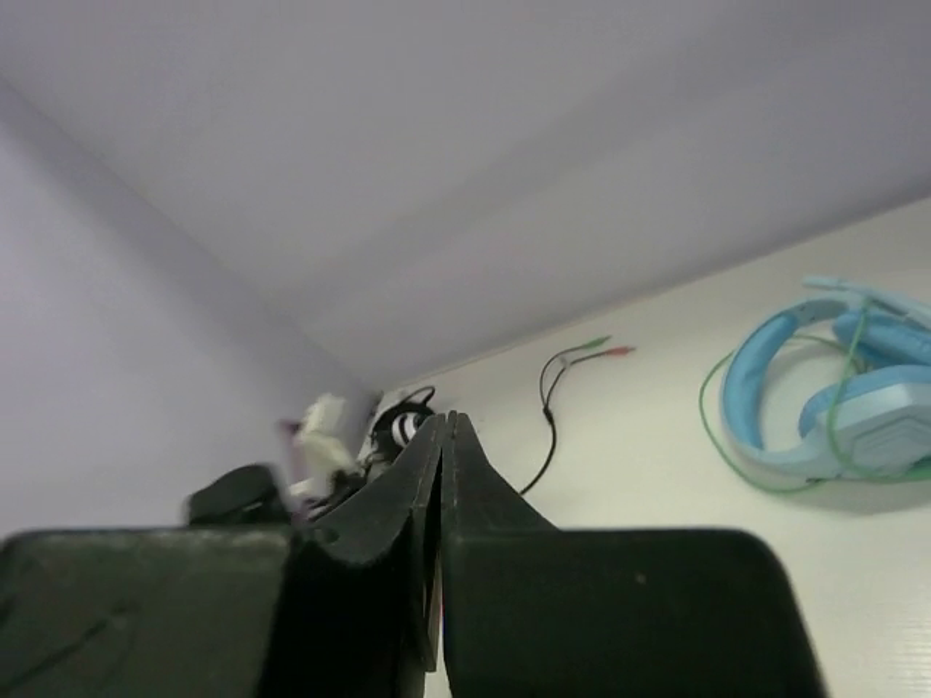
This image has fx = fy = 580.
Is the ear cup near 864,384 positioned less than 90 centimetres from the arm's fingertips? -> yes
